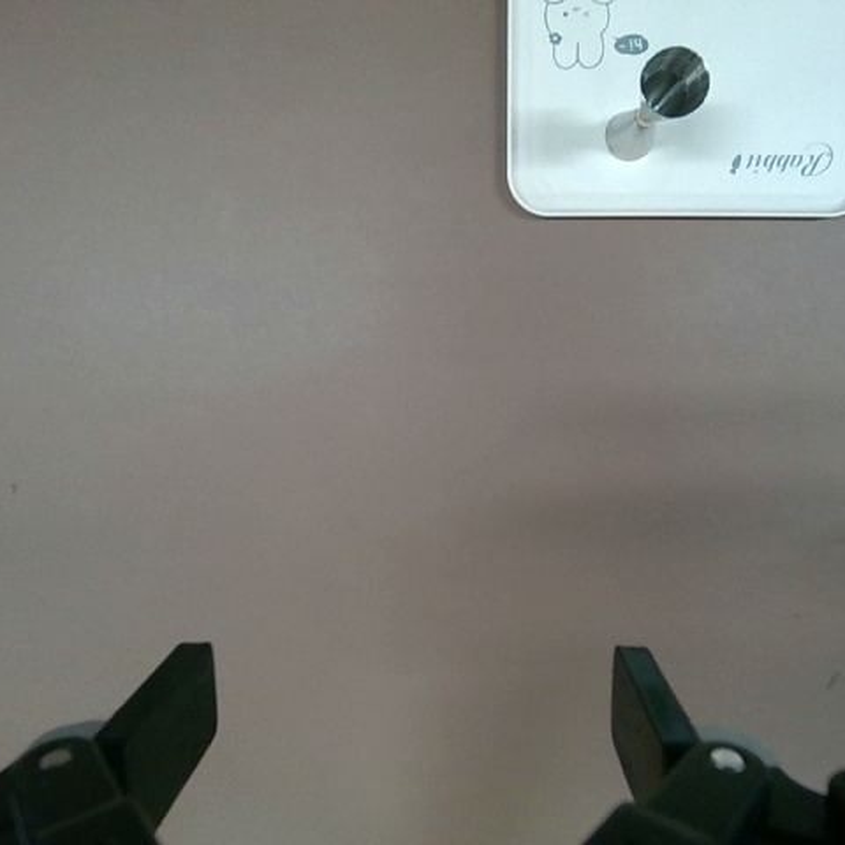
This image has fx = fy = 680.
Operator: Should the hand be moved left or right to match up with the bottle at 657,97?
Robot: The answer is right.
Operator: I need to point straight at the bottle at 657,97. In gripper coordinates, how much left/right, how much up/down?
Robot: Move the gripper 14.5 cm to the right and 25.9 cm up.
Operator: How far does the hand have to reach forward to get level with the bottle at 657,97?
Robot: 31.7 cm in the pointing direction.
